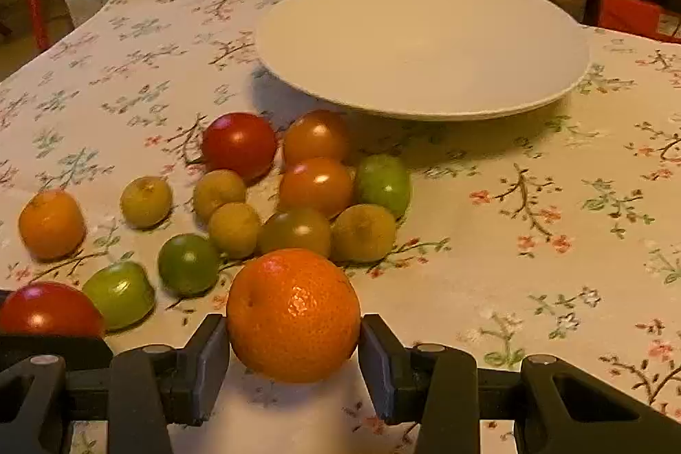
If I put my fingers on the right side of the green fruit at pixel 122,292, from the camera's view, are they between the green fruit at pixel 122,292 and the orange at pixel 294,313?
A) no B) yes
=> B) yes
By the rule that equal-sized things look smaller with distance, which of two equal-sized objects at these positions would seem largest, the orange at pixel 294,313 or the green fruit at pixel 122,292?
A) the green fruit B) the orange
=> B) the orange
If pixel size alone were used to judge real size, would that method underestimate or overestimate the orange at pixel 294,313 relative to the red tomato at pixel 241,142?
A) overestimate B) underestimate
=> A) overestimate
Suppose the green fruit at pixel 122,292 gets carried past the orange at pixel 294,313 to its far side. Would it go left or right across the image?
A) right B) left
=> A) right
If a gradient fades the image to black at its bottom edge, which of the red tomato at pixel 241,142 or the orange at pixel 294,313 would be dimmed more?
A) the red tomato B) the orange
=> B) the orange
